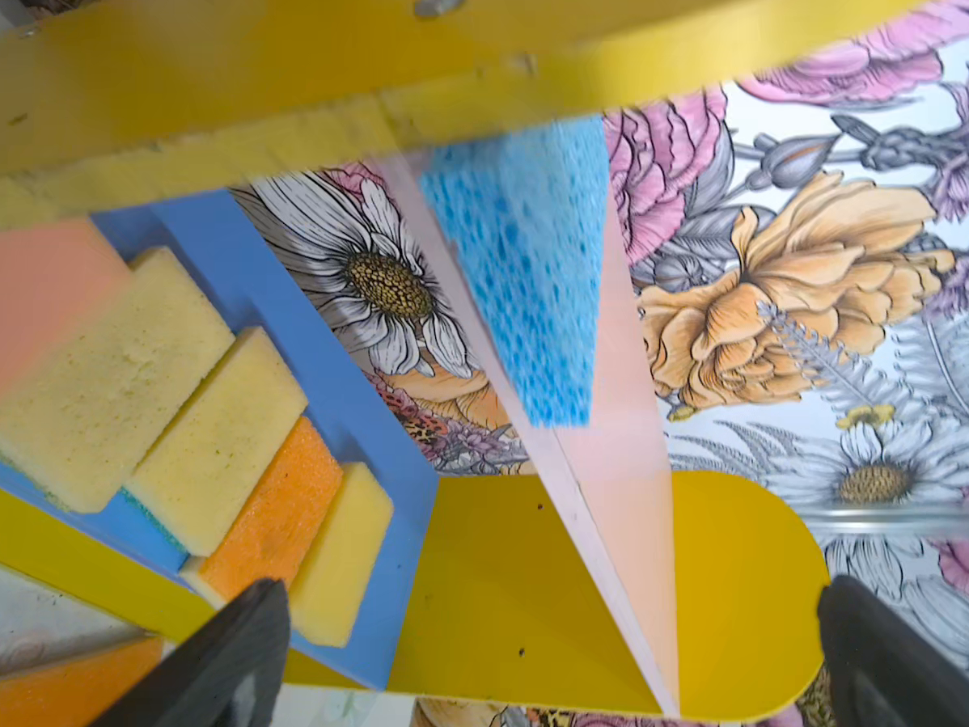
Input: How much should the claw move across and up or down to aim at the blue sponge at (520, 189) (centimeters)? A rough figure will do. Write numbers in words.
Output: one centimetre to the left and six centimetres up
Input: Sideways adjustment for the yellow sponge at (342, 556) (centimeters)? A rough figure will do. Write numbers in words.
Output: sixteen centimetres to the left
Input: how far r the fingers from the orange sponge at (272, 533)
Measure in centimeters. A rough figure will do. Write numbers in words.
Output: thirty-four centimetres
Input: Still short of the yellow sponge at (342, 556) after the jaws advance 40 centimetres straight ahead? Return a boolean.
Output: false
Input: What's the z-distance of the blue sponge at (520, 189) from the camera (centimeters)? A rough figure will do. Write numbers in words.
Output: eleven centimetres
